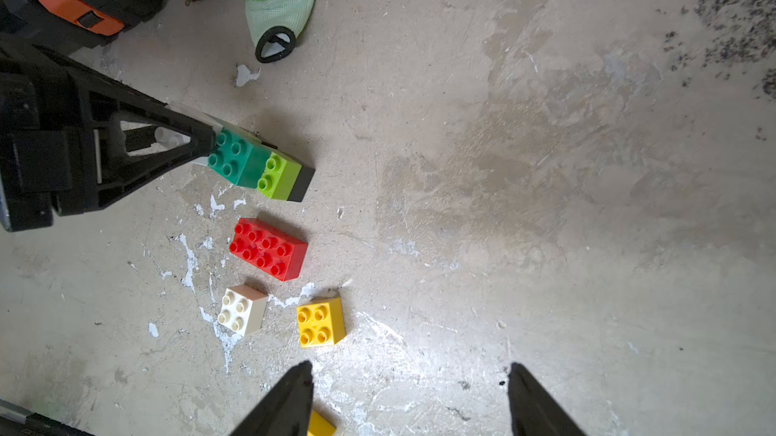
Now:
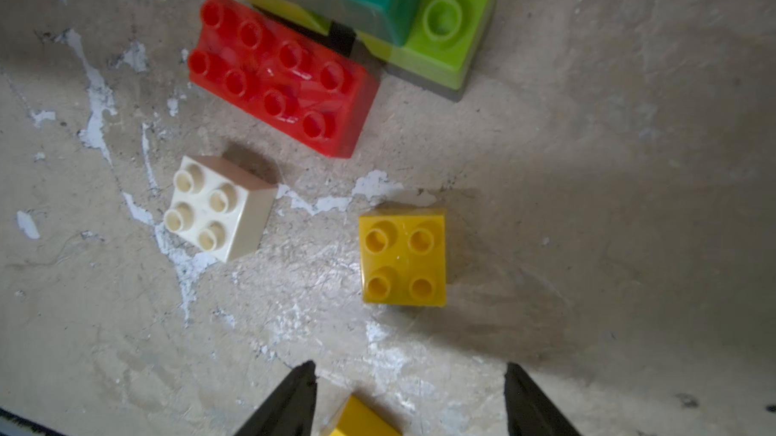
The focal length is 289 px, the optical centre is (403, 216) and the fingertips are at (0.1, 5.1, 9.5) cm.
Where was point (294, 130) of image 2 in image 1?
[269, 272]
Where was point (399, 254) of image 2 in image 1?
[312, 322]
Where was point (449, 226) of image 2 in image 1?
[342, 305]
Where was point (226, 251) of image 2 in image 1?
[243, 331]
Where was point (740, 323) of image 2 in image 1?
[474, 338]
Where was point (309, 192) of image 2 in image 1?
[282, 296]
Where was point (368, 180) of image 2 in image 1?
[306, 287]
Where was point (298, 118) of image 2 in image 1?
[270, 267]
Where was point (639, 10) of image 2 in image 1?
[399, 205]
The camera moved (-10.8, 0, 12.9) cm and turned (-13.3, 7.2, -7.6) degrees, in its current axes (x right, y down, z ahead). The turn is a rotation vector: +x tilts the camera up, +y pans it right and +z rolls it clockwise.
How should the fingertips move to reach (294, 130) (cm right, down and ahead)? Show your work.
In image 1: (269, 272)
Lens distortion: small
With the camera's turn undone = (269, 272) rotated by (13.3, -7.2, 7.6) degrees = (221, 184)
Shift in x = 221 - 294 = -73 px
Pixels from centre = 221 - 403 = -182 px
Depth = (focal length · move right - pixels from centre · move ahead) / shift = (289 · (-10.8) - (-182) · 12.9) / (-73) = (-3121.2 - (-2347.8)) / (-73) = -773.4 / (-73) = 10.6 cm
Right of the camera ≈ -4.0 cm
Down from the camera ≈ -2.9 cm
From the fingertips = (right, down, depth) - fingertips = (-4.0, -2.9, 10.6) - (0.1, 5.1, 9.5) = (-4.1, -8.0, 1.1) cm
Between the fingers? no
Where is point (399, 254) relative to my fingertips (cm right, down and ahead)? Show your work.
In image 1: (312, 322)
Lens distortion: small
With the camera's turn undone = (312, 322) rotated by (13.3, -7.2, 7.6) degrees = (267, 239)
Shift in x = 267 - 399 = -132 px
Pixels from centre = 267 - 403 = -136 px
Depth = (focal length · move right - pixels from centre · move ahead) / shift = (289 · (-10.8) - (-136) · 12.9) / (-132) = (-3121.2 - (-1754.4)) / (-132) = -1366.8 / (-132) = 10.4 cm
Right of the camera = (x - centre x) · depth / focal length = (399 - 403) · 10.4 / 289 = -0.1 cm
Down from the camera = (y - centre y) · depth / focal length = (254 - 216) · 10.4 / 289 = 1.4 cm
From the fingertips = (right, down, depth) - fingertips = (-0.1, 1.4, 10.4) - (0.1, 5.1, 9.5) = (-0.2, -3.7, 0.9) cm
Between the fingers? no
